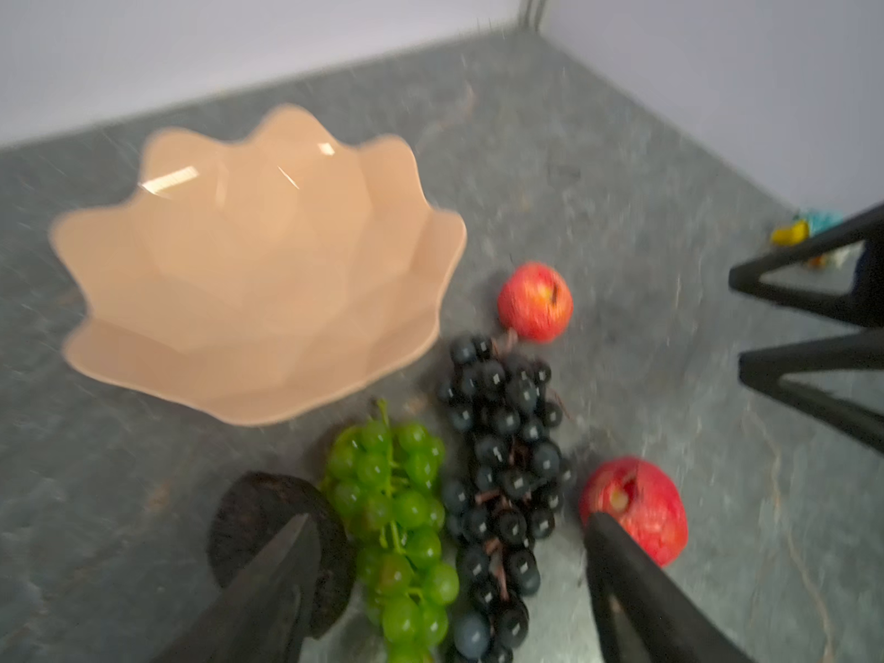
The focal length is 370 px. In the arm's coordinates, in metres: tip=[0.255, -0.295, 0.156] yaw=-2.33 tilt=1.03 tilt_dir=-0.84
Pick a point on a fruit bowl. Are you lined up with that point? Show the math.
Fruit bowl: at (261, 277)
Going straight down, the gripper lands at: (406, 562)
Error right in the picture: about -0.124 m
Error up in the picture: about 0.189 m
Picture right, in the arm's axes = (cos(yaw), sin(yaw)) = (cos(-2.33), sin(-2.33)) = (-0.688, -0.725)
Picture up, in the arm's axes = (-sin(yaw), cos(yaw)) = (0.725, -0.688)
Move = error right * picture right + error up * picture up = -0.124 * (-0.688, -0.725) + 0.189 * (0.725, -0.688) = (0.222, -0.040) m
Goal = tip + move = (0.255, -0.295) + (0.222, -0.040) = (0.477, -0.335) m
Length of the move = sqrt(0.222^2 + (-0.040)^2) = 0.226 m
Lined up (within 0.02 m)? 0.226 >= 0.02, so no
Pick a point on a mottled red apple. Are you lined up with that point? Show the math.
Mottled red apple: at (533, 298)
Going straight down, the gripper lands at: (406, 562)
Error right in the picture: about 0.088 m
Error up in the picture: about 0.160 m
Picture right, in the arm's axes = (cos(yaw), sin(yaw)) = (cos(-2.33), sin(-2.33)) = (-0.688, -0.725)
Picture up, in the arm's axes = (-sin(yaw), cos(yaw)) = (0.725, -0.688)
Move = error right * picture right + error up * picture up = 0.088 * (-0.688, -0.725) + 0.160 * (0.725, -0.688) = (0.055, -0.174) m
Goal = tip + move = (0.255, -0.295) + (0.055, -0.174) = (0.310, -0.469) m
Length of the move = sqrt(0.055^2 + (-0.174)^2) = 0.182 m
Lined up (within 0.02 m)? 0.182 >= 0.02, so no
